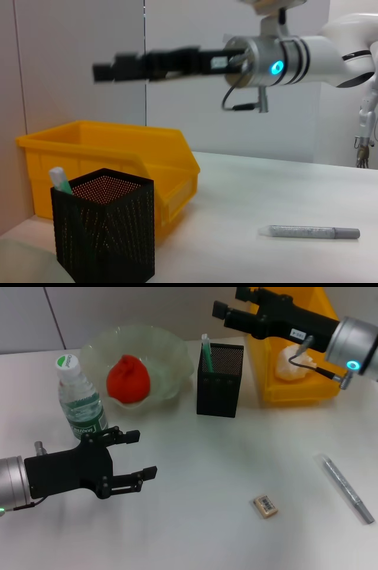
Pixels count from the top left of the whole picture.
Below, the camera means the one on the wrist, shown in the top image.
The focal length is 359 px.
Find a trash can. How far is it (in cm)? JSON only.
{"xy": [119, 153], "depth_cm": 43.3}
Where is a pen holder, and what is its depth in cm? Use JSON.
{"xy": [107, 230], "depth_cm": 31.6}
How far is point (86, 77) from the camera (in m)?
0.630
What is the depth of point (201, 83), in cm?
83.9
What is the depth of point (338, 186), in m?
0.660
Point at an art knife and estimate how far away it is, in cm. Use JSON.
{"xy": [310, 233], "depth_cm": 47.4}
